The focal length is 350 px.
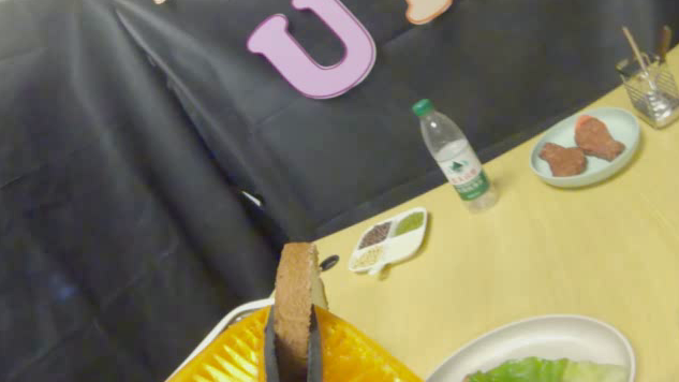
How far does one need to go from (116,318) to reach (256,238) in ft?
1.614

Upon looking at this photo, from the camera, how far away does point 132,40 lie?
960 millimetres

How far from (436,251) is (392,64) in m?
0.545

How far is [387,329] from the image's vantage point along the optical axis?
461 mm

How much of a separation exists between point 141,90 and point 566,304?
116.4 centimetres

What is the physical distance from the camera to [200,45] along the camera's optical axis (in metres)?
0.972

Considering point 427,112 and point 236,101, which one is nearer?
point 427,112

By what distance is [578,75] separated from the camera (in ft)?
2.186

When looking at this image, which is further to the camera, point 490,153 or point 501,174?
point 490,153

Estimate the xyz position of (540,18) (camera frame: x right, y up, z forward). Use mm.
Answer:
(489, 446, 631)

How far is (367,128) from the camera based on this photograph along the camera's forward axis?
3.107ft

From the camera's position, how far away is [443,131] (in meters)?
0.553

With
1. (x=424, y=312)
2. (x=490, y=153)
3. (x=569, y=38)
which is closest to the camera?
(x=424, y=312)

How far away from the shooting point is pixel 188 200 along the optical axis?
0.923 m

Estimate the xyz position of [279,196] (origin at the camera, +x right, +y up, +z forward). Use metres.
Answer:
(-0.185, -0.022, 1.077)

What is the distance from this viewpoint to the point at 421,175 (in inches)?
37.85

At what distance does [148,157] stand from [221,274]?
0.434 meters

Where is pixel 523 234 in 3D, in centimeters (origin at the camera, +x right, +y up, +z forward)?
(27.6, -7.6, 47.0)

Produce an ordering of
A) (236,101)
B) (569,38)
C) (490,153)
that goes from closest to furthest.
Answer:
(569,38) → (490,153) → (236,101)

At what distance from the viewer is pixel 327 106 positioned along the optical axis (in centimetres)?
95.0

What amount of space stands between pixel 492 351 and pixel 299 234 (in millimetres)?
862

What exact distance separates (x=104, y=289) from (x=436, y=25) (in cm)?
104.9

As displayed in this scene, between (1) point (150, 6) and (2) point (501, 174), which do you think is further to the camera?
(1) point (150, 6)
